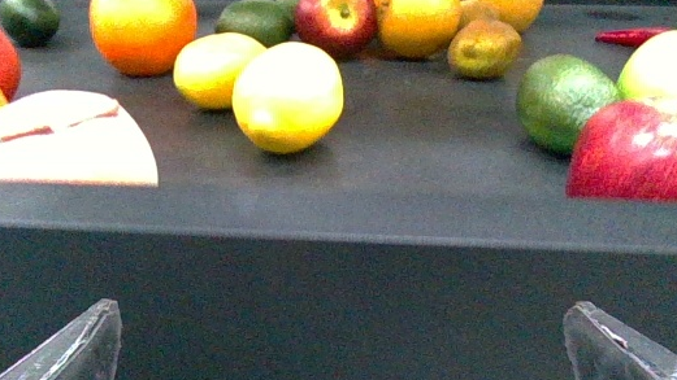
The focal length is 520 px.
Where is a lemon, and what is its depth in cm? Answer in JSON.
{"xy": [287, 94], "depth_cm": 32.2}
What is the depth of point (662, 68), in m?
0.338
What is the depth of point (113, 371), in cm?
10.0
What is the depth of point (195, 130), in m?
0.382
